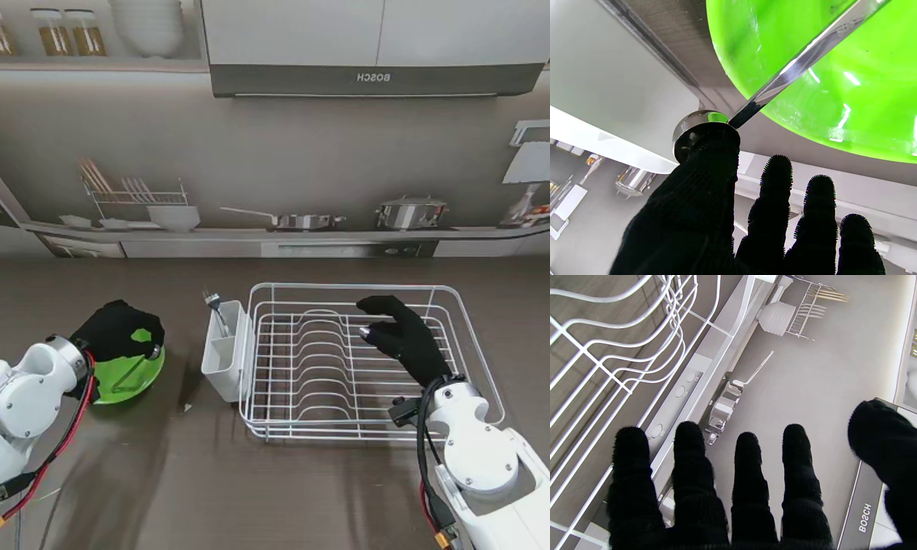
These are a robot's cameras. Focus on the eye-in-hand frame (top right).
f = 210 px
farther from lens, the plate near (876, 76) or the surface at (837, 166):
surface at (837, 166)
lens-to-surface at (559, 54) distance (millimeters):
139
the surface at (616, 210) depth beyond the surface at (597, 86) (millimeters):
417
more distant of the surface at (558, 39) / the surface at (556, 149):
surface at (556, 149)
